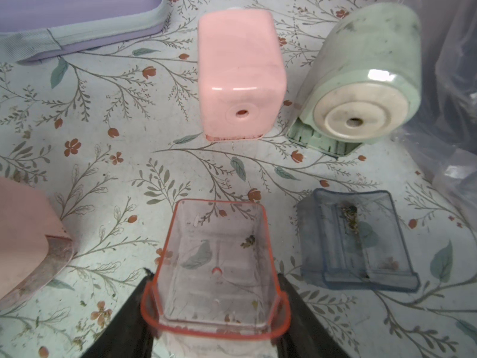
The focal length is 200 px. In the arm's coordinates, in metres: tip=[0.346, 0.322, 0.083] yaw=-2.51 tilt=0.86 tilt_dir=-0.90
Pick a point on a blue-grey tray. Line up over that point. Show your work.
Blue-grey tray: at (355, 238)
Where the gripper would land: (219, 280)
Gap right in the picture ≈ 0.109 m
Gap up in the picture ≈ 0.029 m
Picture right, in the arm's axes = (cos(yaw), sin(yaw)) = (cos(-2.51), sin(-2.51)) = (-0.807, -0.590)
Picture up, in the arm's axes = (-sin(yaw), cos(yaw)) = (0.590, -0.807)
Move = gap right × picture right + gap up × picture up = 0.109 × (-0.807, -0.590) + 0.029 × (0.590, -0.807) = (-0.071, -0.088) m
Goal = tip + move = (0.346, 0.322) + (-0.071, -0.088) = (0.275, 0.234) m
Distance to move = √((-0.071)² + (-0.088)²) = 0.113 m
Already lined up (within 0.02 m)? 0.113 ≥ 0.02, so no
